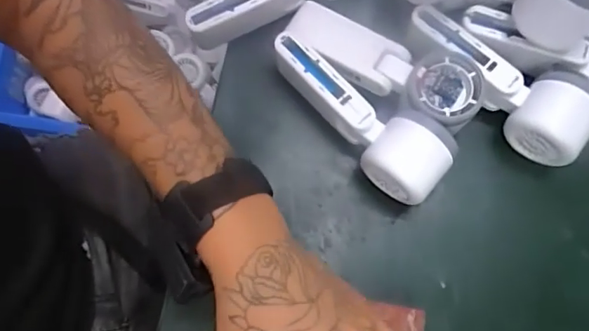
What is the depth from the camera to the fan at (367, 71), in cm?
40.7
